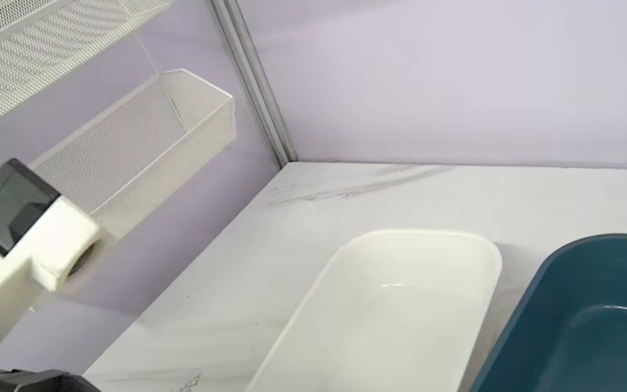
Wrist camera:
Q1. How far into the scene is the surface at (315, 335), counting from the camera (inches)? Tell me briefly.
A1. I'd estimate 18.3 inches.

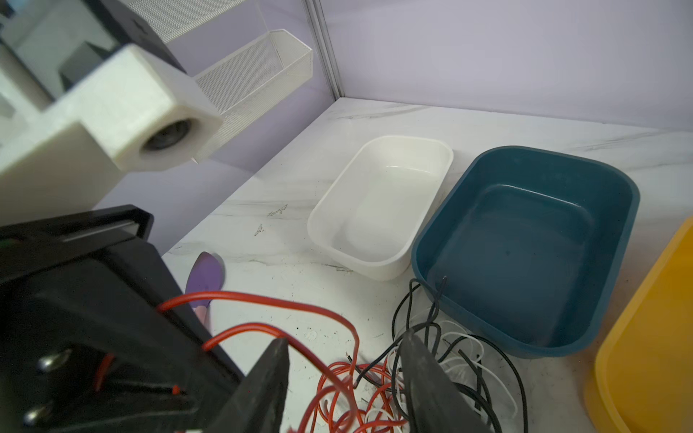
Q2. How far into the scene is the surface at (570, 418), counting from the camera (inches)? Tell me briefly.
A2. I'd estimate 8.4 inches.

